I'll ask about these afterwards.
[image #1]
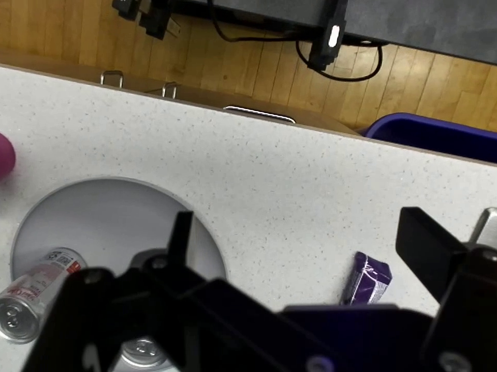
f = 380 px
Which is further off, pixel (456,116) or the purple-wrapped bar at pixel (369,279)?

pixel (456,116)

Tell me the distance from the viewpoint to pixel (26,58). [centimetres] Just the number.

114.4

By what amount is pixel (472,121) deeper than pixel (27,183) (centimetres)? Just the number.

82.3

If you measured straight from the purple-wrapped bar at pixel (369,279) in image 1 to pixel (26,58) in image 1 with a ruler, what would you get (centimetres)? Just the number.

120.4

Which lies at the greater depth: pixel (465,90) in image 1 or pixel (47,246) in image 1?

pixel (465,90) in image 1

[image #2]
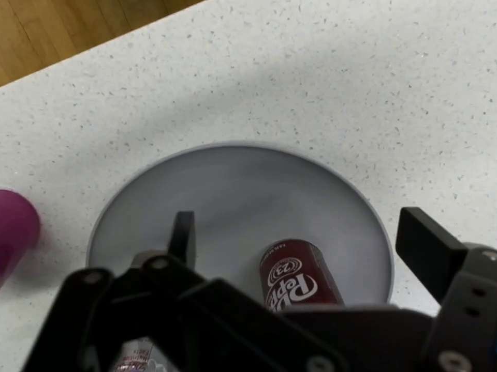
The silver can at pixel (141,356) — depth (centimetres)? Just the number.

26.2

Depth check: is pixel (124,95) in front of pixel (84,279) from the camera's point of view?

Nope

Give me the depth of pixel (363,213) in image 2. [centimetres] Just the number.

31.1

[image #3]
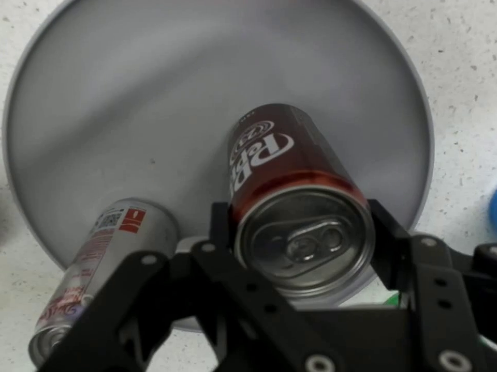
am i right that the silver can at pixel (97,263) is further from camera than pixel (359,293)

Nope

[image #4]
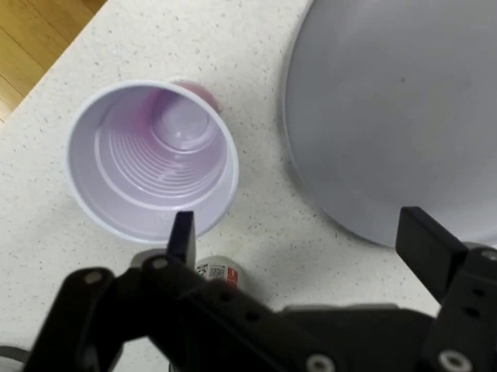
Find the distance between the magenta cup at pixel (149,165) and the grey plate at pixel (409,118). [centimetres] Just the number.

20.1

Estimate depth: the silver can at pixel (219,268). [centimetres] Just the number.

33.6

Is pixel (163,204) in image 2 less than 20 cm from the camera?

Nope

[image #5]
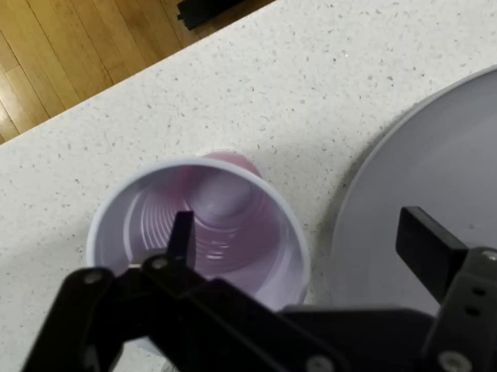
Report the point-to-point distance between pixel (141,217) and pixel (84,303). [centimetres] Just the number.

10.2

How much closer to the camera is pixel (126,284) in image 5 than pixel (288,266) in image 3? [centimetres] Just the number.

4.6

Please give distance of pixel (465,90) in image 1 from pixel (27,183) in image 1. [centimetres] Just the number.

126.1

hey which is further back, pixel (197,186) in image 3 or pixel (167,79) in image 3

pixel (197,186) in image 3

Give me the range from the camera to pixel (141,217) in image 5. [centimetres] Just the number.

19.2

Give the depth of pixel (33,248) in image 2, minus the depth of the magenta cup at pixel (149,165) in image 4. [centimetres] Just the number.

5.9

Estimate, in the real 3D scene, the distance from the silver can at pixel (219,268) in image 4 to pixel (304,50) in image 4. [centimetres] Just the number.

19.4

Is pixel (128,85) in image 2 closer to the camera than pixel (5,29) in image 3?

Nope

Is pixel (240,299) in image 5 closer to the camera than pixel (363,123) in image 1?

Yep

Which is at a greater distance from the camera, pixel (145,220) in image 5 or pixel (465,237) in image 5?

pixel (465,237) in image 5

